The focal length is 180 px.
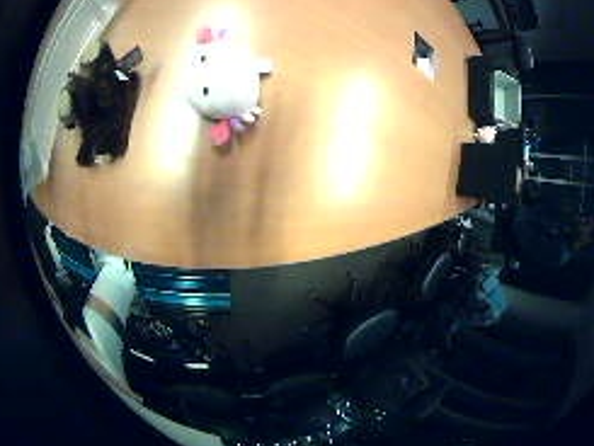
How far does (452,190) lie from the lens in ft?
2.222

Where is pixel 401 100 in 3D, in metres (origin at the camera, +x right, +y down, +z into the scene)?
(0.296, -0.347, 0.386)

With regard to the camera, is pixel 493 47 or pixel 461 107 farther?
pixel 493 47

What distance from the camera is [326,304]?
166.2cm

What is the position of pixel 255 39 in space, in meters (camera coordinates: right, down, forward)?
(-0.105, -0.320, 0.230)

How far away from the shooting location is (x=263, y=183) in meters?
0.354

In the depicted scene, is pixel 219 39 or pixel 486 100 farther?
pixel 486 100

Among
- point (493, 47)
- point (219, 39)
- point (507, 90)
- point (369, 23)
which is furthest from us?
point (493, 47)

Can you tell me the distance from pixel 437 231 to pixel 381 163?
7.608 feet

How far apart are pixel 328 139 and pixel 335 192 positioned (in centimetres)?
12.7

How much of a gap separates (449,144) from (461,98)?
0.305 metres

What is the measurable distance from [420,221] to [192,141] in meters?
0.759

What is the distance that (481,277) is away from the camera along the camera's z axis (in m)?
1.232

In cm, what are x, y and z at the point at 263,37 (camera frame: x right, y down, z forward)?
(-9.3, -32.9, 23.0)

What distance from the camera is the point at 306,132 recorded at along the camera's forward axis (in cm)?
34.1

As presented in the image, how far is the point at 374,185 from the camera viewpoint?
0.460 m

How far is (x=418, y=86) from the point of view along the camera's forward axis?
1.270 ft

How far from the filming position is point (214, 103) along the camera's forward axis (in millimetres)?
211

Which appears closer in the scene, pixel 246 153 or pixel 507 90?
pixel 246 153

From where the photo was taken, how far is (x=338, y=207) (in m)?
0.439

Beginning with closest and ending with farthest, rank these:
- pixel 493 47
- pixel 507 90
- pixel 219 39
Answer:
1. pixel 219 39
2. pixel 507 90
3. pixel 493 47

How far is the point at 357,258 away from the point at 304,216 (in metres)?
1.416

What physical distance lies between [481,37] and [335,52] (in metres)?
2.969
